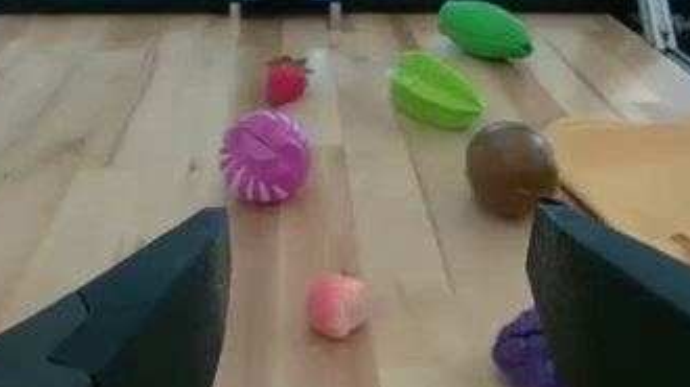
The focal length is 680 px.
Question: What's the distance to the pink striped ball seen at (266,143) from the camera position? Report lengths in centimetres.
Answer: The camera is 39.4 cm from the pink striped ball seen at (266,143).

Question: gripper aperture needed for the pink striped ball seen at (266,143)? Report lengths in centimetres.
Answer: Just about 5.3 cm.

